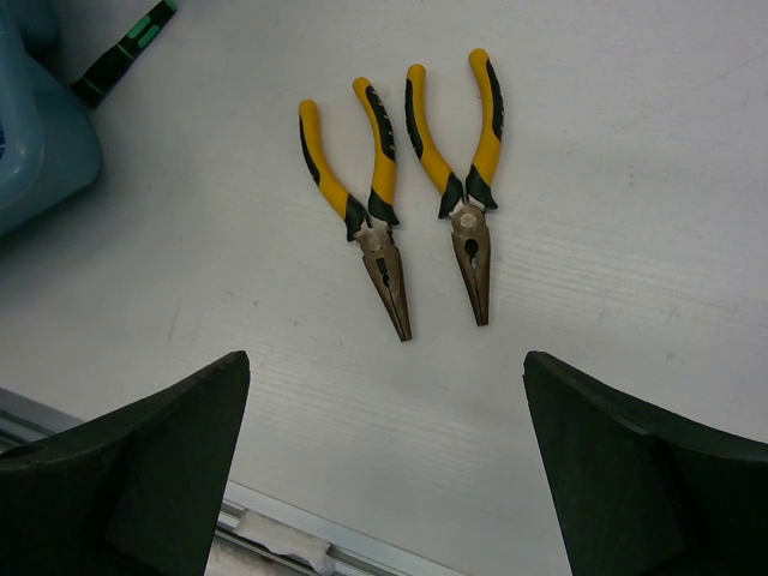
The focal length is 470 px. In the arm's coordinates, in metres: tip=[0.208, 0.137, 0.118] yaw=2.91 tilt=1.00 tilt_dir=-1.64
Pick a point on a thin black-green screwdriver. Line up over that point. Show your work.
Thin black-green screwdriver: pixel (115, 60)
Going straight down, the gripper lands at: (444, 361)
Offset right in the picture ≈ -0.236 m
Offset up in the picture ≈ 0.224 m
Picture right, in the arm's axes = (cos(yaw), sin(yaw)) = (cos(2.91), sin(2.91)) = (-0.973, 0.230)
Picture up, in the arm's axes = (-sin(yaw), cos(yaw)) = (-0.230, -0.973)
Move = offset right × picture right + offset up × picture up = -0.236 × (-0.973, 0.230) + 0.224 × (-0.230, -0.973) = (0.178, -0.272) m
Goal = tip + move = (0.208, 0.137) + (0.178, -0.272) = (0.386, -0.135) m
Length of the move = √(0.178² + (-0.272)²) = 0.325 m
Lined up to begin with (within 0.02 m)? 0.325 ≥ 0.02, so no
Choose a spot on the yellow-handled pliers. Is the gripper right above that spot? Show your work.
Yellow-handled pliers: pixel (369, 227)
Going straight down, the gripper lands at: (444, 361)
Offset right in the picture ≈ -0.042 m
Offset up in the picture ≈ 0.081 m
Picture right, in the arm's axes = (cos(yaw), sin(yaw)) = (cos(2.91), sin(2.91)) = (-0.973, 0.230)
Picture up, in the arm's axes = (-sin(yaw), cos(yaw)) = (-0.230, -0.973)
Move = offset right × picture right + offset up × picture up = -0.042 × (-0.973, 0.230) + 0.081 × (-0.230, -0.973) = (0.022, -0.088) m
Goal = tip + move = (0.208, 0.137) + (0.022, -0.088) = (0.230, 0.049) m
Length of the move = √(0.022² + (-0.088)²) = 0.091 m
Lined up (within 0.02 m)? 0.091 ≥ 0.02, so no
